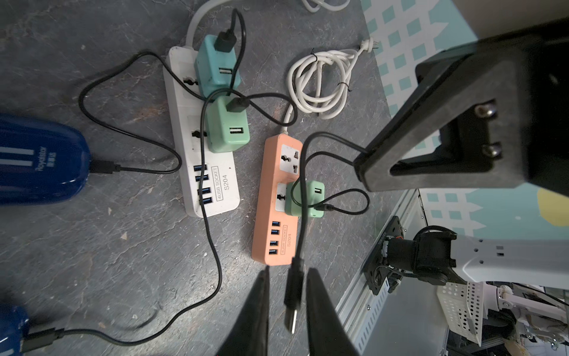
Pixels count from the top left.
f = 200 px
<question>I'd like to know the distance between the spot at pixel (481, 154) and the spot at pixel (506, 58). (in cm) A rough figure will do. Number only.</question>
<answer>4</answer>
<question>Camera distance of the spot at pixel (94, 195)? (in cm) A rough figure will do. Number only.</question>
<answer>17</answer>
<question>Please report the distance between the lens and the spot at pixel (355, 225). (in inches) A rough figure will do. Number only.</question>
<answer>16</answer>
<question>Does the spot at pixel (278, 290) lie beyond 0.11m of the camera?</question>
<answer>yep</answer>
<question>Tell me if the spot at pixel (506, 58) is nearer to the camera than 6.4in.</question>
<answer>yep</answer>
